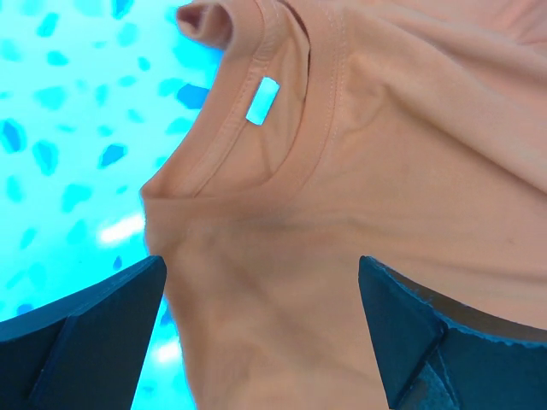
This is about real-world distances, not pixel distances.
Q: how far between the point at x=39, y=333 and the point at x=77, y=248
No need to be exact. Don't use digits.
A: sixteen centimetres
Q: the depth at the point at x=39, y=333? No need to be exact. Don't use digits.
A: seven centimetres
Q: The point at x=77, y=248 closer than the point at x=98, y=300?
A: no
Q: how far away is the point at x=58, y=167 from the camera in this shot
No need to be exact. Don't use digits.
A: twenty centimetres
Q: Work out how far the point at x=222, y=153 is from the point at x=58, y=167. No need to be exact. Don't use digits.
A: ten centimetres
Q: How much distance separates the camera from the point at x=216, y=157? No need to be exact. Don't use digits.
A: twenty-one centimetres
